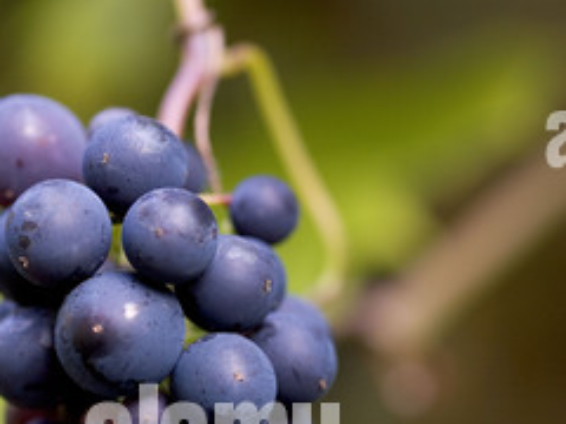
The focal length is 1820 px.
Depth reading at the green stem at [295, 163]? [inches] Round it. Reply in plain English. In this image, the depth of the green stem at [295, 163] is roughly 12 inches.
